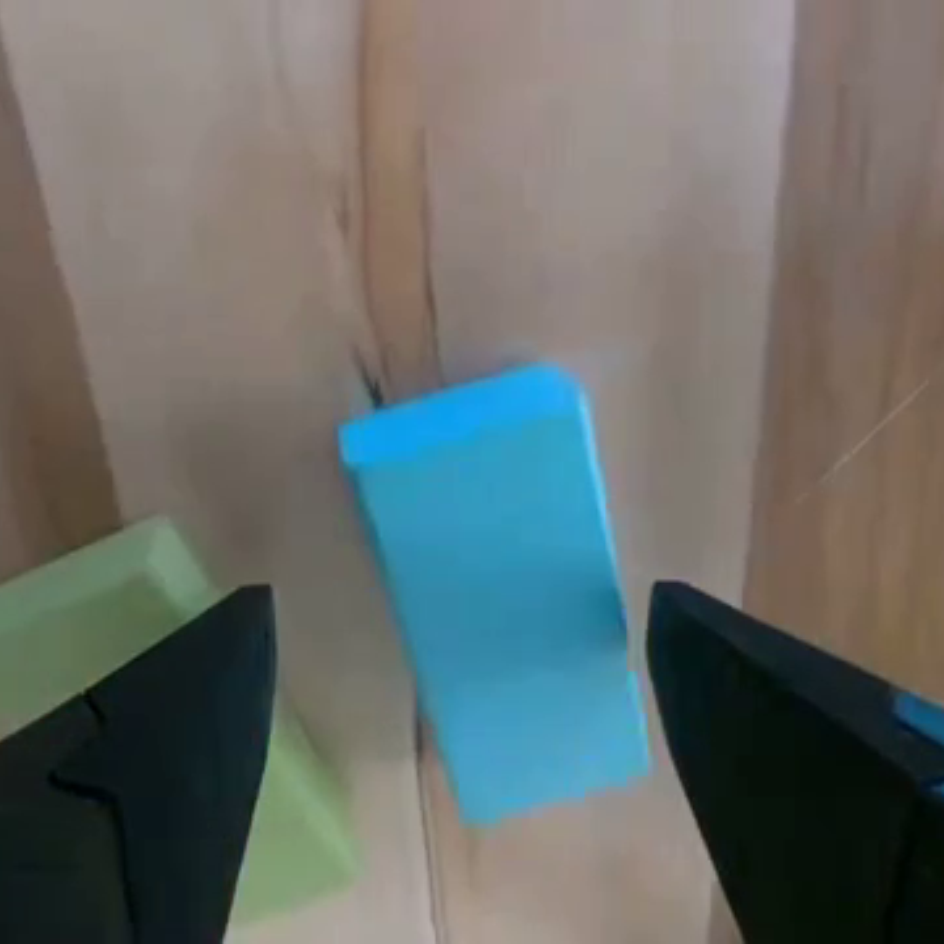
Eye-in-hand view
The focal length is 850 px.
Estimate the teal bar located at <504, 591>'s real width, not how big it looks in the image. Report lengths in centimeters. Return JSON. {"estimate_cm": 3.0}
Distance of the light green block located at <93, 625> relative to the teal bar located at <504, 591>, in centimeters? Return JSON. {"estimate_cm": 5.3}
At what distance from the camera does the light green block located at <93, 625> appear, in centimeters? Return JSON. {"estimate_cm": 10.8}
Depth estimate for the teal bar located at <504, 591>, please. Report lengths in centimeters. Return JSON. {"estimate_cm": 11.2}
